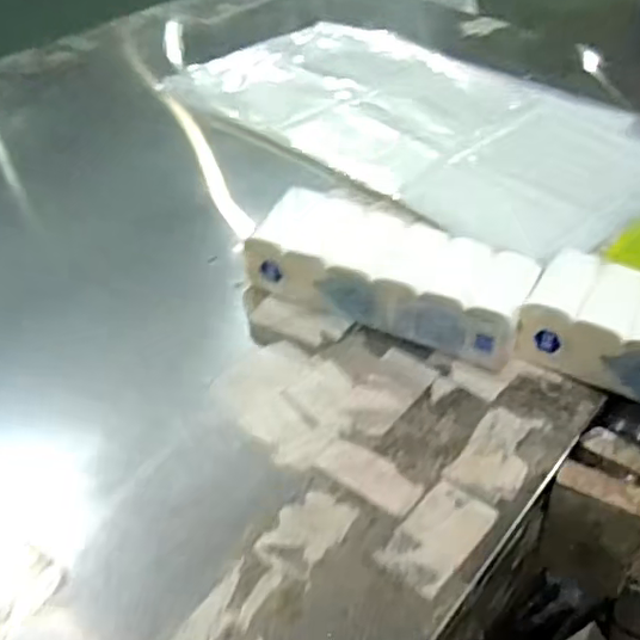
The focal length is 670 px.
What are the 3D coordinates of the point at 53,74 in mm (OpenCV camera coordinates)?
(-545, -495, 1555)

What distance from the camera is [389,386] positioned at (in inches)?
32.96

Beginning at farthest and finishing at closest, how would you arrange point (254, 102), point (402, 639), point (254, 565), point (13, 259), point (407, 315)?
point (254, 102) → point (13, 259) → point (407, 315) → point (254, 565) → point (402, 639)

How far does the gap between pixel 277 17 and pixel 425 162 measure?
0.799 metres

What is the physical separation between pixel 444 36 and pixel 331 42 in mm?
297

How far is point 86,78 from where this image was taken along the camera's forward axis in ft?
5.163

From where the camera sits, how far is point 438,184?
116.0cm

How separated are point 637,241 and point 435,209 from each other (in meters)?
0.323

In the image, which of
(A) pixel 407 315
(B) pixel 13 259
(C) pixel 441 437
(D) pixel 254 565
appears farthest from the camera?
(B) pixel 13 259

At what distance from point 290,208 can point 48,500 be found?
0.474 metres

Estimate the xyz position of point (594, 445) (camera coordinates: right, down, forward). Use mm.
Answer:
(316, 144, 736)

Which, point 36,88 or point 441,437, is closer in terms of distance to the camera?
point 441,437

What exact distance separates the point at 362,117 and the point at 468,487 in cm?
83.1

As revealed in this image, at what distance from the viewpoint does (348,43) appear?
167.0 cm

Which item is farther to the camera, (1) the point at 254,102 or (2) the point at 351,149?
(1) the point at 254,102

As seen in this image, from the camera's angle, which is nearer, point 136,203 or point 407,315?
point 407,315

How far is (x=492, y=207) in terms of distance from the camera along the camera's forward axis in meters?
1.119

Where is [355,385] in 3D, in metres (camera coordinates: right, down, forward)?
(0.046, 0.083, 0.843)

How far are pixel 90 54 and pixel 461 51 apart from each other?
2.731ft

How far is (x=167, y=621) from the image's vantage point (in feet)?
2.002

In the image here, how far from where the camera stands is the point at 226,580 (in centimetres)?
63.9

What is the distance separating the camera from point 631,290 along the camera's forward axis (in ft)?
2.688

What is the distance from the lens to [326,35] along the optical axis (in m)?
1.651
